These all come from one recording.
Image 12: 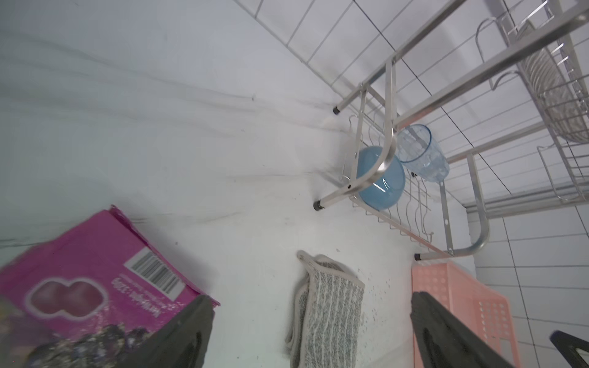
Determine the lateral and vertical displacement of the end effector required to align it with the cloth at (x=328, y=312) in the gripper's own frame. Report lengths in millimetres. Right: 45 mm, down: 220 mm.
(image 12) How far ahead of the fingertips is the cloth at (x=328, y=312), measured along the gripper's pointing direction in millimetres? About 136 mm.
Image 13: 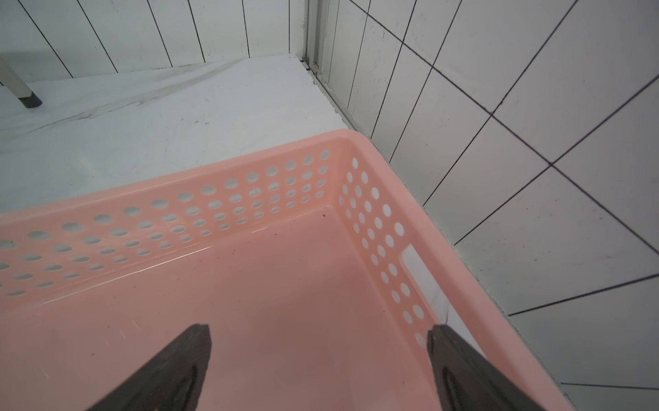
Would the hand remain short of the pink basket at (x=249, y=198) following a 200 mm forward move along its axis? Nope.
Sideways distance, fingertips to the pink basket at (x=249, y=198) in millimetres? Left: 59 mm.
